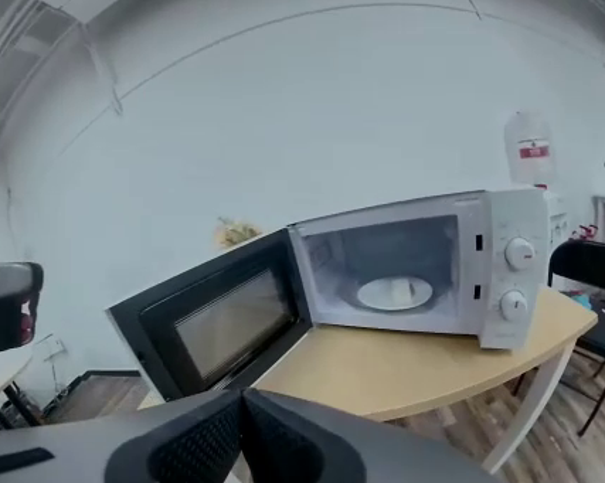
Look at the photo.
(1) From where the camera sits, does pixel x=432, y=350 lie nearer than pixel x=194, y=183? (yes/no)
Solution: Yes
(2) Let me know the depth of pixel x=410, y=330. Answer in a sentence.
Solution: The camera is 40.6 centimeters from pixel x=410, y=330.
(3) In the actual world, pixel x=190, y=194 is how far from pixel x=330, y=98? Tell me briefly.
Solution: Straight line: 93.1 centimeters.
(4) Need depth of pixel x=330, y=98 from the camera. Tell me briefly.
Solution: Maybe 108.7 centimeters.
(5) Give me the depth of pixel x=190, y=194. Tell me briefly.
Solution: Maybe 114.5 centimeters.
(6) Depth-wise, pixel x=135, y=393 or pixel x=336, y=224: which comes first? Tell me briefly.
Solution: Pixel x=336, y=224, I think.
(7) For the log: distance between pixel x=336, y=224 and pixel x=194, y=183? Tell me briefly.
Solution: Just about 104.1 centimeters.
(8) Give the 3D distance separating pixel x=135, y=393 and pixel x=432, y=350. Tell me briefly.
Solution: 209.7 centimeters
